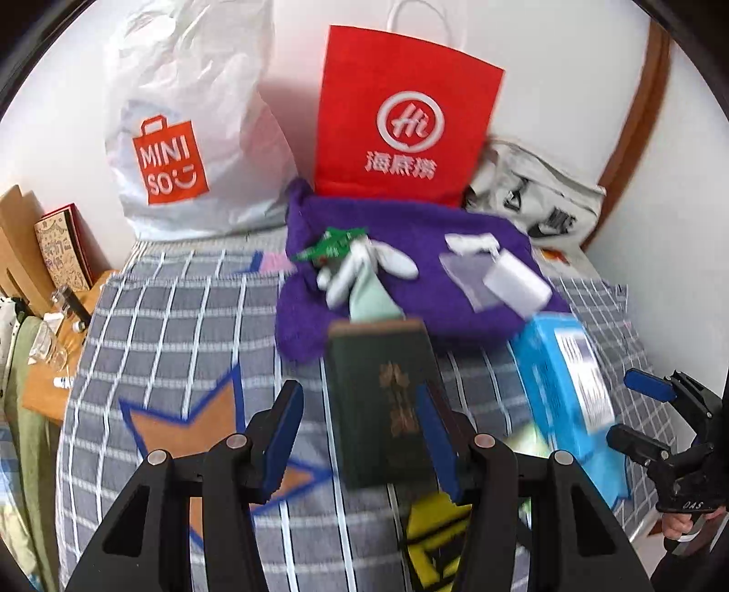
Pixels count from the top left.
> Which object lies further away from the lens, pixel (220, 261) or pixel (561, 255)?
Pixel (561, 255).
> Estimate the camera's range to pixel (218, 220).
28.9 cm.
> I want to know how far pixel (332, 240) is from the camera.
29.0 cm.
> Measured from the camera, is pixel (249, 135) farther than pixel (230, 214)? Answer yes or no.
No.
> Measure pixel (230, 214) to pixel (218, 220), straight line.
1.7 cm.
> So how far away from us is pixel (429, 436) in this picture?
9.6 cm.
